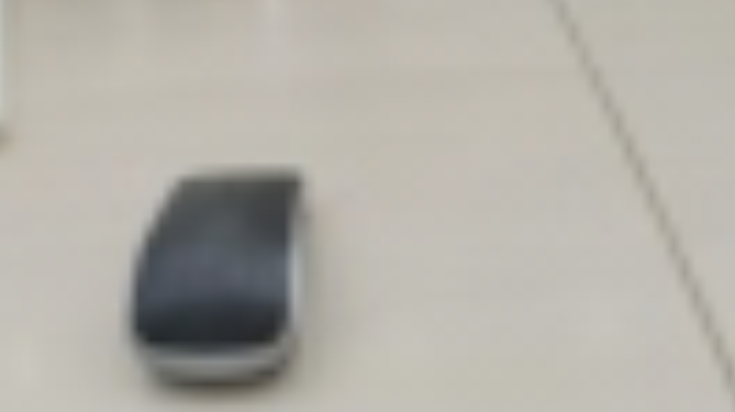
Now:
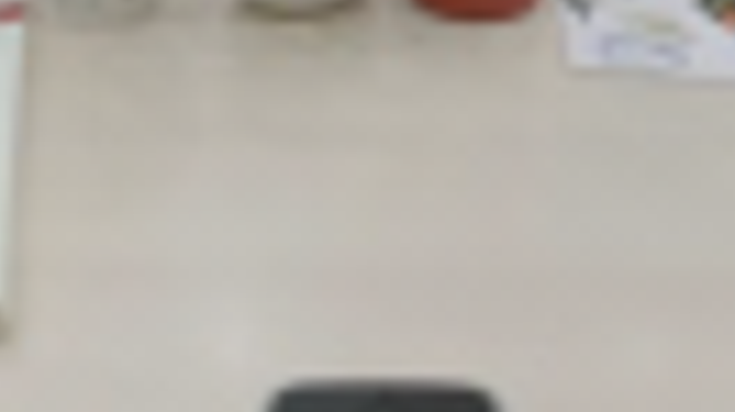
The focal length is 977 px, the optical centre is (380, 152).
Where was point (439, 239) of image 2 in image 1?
[283, 70]
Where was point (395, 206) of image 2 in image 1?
[256, 56]
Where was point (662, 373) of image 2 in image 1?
[421, 124]
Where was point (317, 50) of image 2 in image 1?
out of view
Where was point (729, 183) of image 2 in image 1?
[488, 27]
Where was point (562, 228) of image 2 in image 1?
[365, 58]
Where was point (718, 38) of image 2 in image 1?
out of view
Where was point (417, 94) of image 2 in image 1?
out of view
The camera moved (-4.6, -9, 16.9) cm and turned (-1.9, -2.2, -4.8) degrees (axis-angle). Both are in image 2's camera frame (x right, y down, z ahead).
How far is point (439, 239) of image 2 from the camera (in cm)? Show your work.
In image 1: (283, 70)
Lens distortion: small
Without the rotation = (283, 70) rotated by (1.9, 2.2, 4.8) degrees = (329, 31)
Disparity in y = 31 - 239 = -208 px
Pixels from centre = 31 - 152 = -121 px
Depth = (focal length * move down - pixels from centre * move ahead) / disparity = (977 * (-9) - (-121) * 16.9) / (-208) = (-8793 - (-2044.9)) / (-208) = -6748.1 / (-208) = 32.4 cm
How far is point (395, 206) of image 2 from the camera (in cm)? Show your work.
In image 1: (256, 56)
Lens distortion: small
Without the rotation = (256, 56) rotated by (1.9, 2.2, 4.8) degrees = (303, 15)
Disparity in y = 15 - 206 = -191 px
Pixels from centre = 15 - 152 = -137 px
Depth = (focal length * move down - pixels from centre * move ahead) / disparity = (977 * (-9) - (-137) * 16.9) / (-191) = (-8793 - (-2315.3)) / (-191) = -6477.7 / (-191) = 33.9 cm
